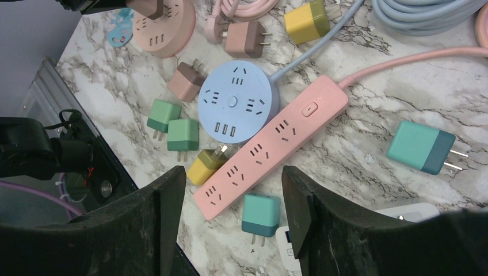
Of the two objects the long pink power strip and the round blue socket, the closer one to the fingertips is the long pink power strip.
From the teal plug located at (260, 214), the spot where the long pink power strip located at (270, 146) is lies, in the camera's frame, 0.012 m right, 0.081 m up and 0.002 m back.
